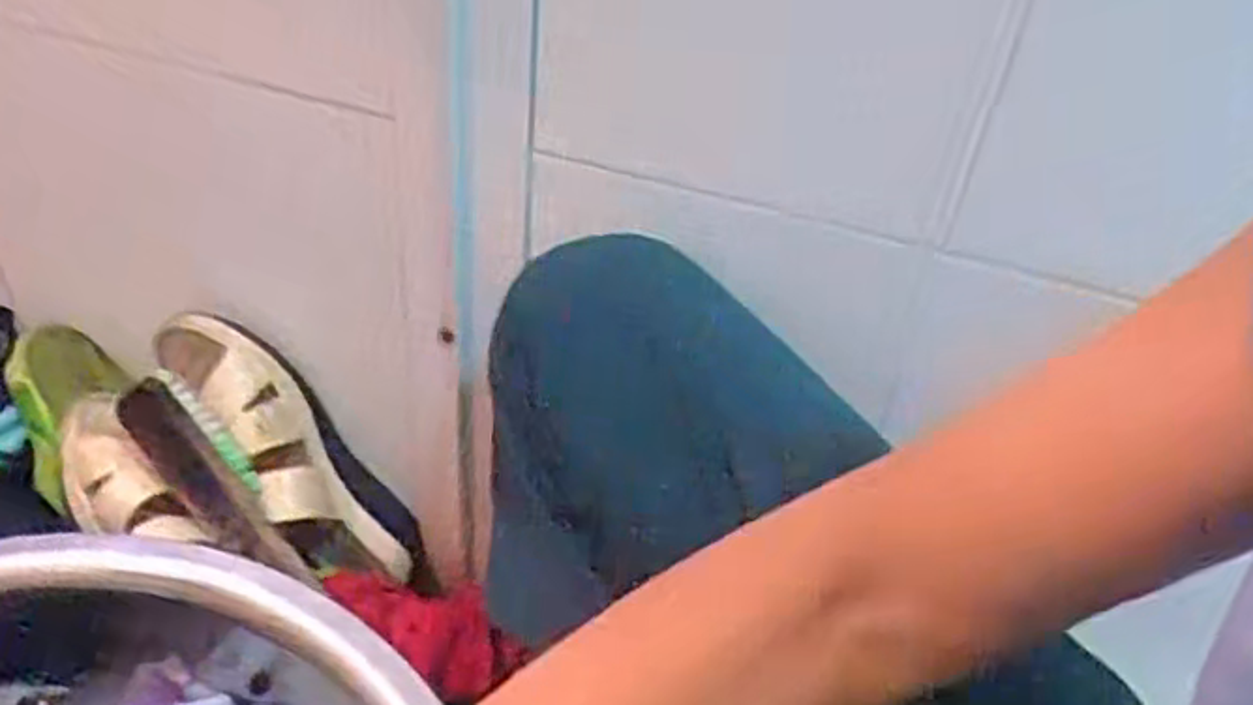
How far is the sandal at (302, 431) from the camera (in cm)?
72.0
